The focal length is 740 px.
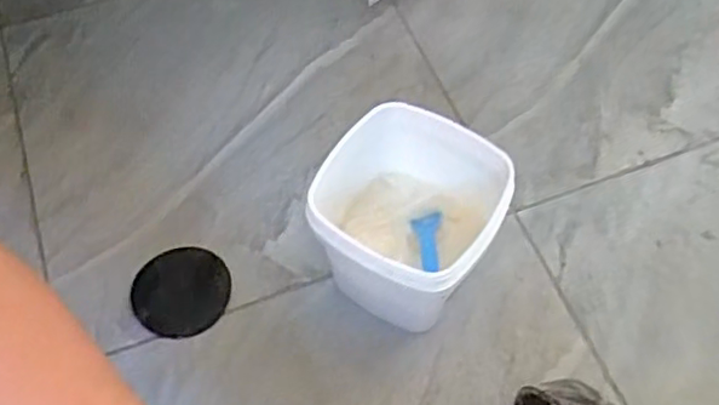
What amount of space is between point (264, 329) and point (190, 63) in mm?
231

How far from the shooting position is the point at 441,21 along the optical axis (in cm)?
58.6

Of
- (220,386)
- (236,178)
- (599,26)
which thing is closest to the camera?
(220,386)

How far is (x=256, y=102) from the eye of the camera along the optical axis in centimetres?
54.4

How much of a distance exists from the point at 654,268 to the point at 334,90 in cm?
25.4

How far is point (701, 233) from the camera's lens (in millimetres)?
482

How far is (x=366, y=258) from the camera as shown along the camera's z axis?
14.88 inches

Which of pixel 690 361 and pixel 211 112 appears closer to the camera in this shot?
pixel 690 361

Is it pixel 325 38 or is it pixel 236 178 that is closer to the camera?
pixel 236 178

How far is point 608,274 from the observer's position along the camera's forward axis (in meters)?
0.47

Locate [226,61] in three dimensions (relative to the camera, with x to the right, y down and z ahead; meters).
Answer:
(-0.103, -0.110, 0.574)

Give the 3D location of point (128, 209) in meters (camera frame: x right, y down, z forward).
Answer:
(-0.157, 0.005, 0.503)

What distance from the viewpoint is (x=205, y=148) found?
528 millimetres

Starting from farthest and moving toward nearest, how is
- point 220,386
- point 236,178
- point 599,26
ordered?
point 599,26 > point 236,178 > point 220,386

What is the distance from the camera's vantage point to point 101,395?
0.911 feet

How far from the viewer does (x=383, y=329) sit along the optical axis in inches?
17.93

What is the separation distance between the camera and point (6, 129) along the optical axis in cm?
54.1

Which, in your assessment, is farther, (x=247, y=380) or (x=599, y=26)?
(x=599, y=26)

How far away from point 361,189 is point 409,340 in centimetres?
9.6

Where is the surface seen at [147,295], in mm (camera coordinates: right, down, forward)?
(-134, 58, 466)

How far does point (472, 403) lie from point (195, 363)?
0.17m

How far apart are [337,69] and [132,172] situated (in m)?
0.17

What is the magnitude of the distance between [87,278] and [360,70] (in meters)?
0.24
